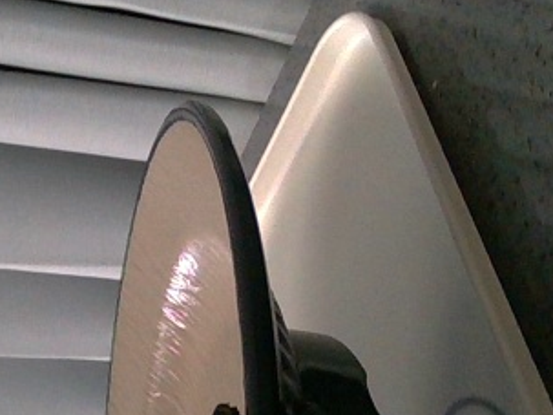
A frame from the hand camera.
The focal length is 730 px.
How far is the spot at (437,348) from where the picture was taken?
In camera coordinates, the spot at (437,348) has a depth of 207 millimetres.
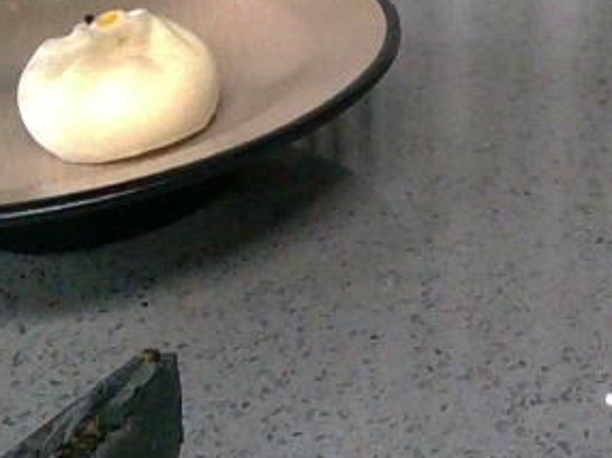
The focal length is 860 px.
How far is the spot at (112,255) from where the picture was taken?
In camera coordinates, the spot at (112,255) has a depth of 267 millimetres.
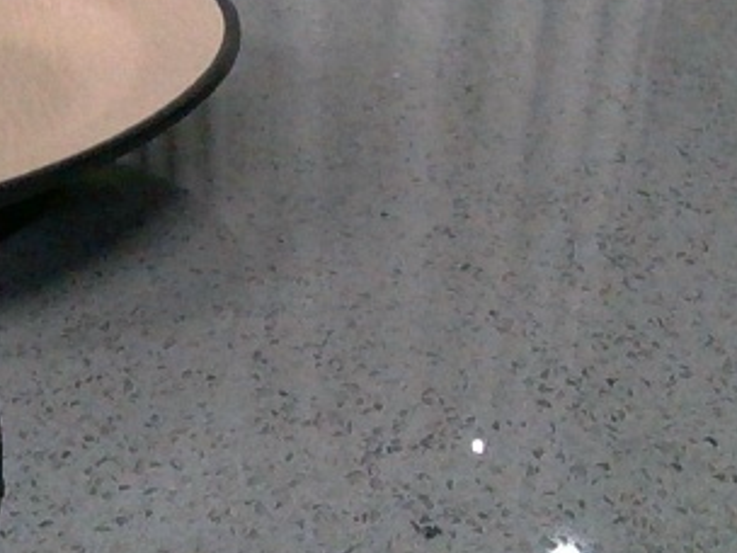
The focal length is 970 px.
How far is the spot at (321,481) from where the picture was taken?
In camera coordinates, the spot at (321,481) has a depth of 199 millimetres.
